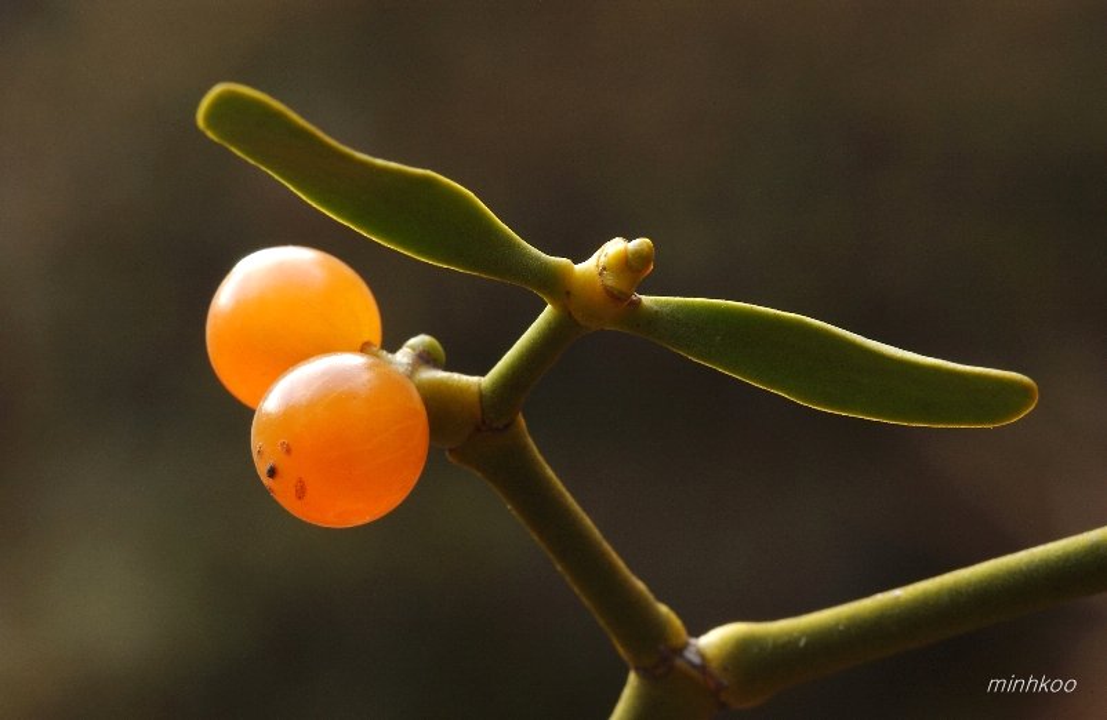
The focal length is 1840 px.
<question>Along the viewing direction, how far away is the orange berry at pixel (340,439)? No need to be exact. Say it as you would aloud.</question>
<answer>eight centimetres</answer>
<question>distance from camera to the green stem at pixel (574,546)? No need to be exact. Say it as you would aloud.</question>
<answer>nine centimetres</answer>
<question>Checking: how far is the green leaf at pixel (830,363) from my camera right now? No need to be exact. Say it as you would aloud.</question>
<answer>eight centimetres</answer>
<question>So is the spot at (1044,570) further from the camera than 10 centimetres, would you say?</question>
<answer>nope</answer>
